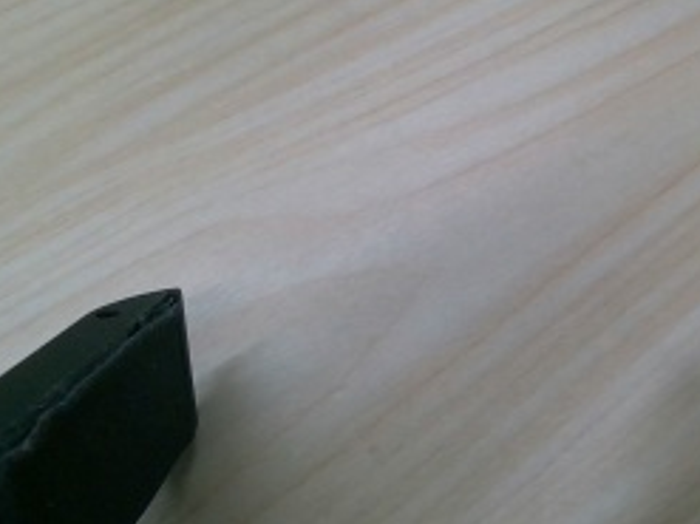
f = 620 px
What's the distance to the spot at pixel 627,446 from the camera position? The distance between the lens and the spot at pixel 627,446 is 0.094m.
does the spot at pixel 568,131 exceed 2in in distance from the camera yes
